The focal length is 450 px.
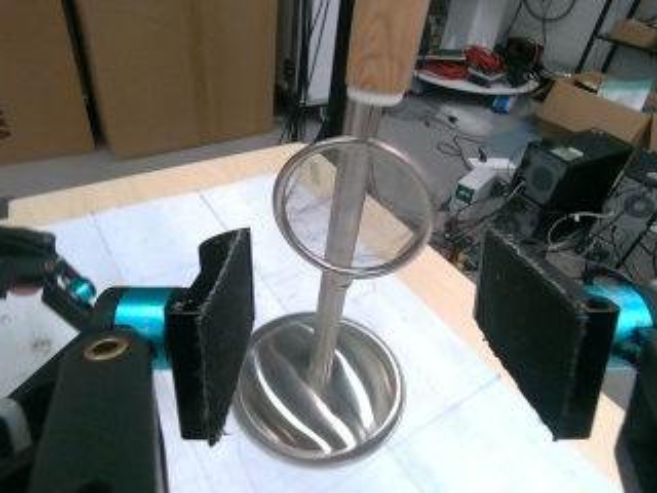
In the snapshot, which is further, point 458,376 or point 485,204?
point 485,204

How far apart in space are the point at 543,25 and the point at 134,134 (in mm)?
2827

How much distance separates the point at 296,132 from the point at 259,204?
4.021 feet

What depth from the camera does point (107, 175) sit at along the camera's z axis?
68.66 inches

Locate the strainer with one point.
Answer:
[354, 206]

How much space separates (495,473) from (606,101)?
8.038 ft

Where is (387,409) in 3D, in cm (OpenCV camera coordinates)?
(4.6, 13.0, 35.7)

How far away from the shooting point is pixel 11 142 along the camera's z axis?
1.64 meters

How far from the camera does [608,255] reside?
1.60 m

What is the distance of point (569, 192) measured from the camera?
1555mm

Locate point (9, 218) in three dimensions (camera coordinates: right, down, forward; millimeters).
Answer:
(-378, -33, 516)

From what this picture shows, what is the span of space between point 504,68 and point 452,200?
1.57m

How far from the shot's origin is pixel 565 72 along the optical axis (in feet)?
9.91

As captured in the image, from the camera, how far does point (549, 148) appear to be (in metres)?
1.53

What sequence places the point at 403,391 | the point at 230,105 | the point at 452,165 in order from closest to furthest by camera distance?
the point at 403,391 < the point at 230,105 < the point at 452,165

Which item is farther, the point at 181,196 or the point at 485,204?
the point at 485,204

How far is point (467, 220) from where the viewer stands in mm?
1721

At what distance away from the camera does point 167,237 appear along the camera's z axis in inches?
19.60
